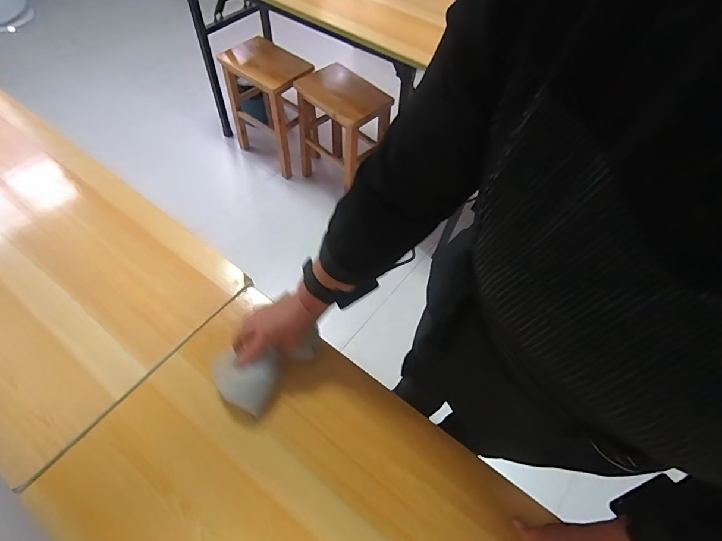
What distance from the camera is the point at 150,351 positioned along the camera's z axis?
0.548 meters

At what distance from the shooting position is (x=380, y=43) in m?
1.030

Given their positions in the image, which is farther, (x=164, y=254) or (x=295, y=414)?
(x=164, y=254)

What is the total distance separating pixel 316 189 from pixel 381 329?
2.354ft

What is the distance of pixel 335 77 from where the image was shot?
1367mm

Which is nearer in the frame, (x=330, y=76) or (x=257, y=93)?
(x=330, y=76)

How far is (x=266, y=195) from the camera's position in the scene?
5.148 ft

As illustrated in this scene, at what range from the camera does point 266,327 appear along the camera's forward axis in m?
0.519

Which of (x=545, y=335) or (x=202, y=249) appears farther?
(x=202, y=249)

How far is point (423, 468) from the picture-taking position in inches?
20.43

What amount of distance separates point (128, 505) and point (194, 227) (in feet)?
3.506

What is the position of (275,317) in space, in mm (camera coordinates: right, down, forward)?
(-117, 65, 519)

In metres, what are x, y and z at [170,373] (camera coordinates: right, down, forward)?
(-0.271, 0.147, 0.542)

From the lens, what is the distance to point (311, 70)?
1.390 m

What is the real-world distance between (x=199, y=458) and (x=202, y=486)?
0.110 feet

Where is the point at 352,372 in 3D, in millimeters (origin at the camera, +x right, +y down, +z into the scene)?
(-12, 152, 567)

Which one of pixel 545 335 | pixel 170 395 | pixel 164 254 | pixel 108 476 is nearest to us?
pixel 545 335

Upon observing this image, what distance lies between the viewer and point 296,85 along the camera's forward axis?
1310mm

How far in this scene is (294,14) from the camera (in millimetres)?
1087

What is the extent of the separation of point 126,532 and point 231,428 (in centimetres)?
15.1

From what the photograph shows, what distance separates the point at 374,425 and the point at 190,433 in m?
0.250

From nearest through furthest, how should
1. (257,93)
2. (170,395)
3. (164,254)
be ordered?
(170,395)
(164,254)
(257,93)

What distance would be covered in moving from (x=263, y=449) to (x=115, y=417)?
0.198 meters
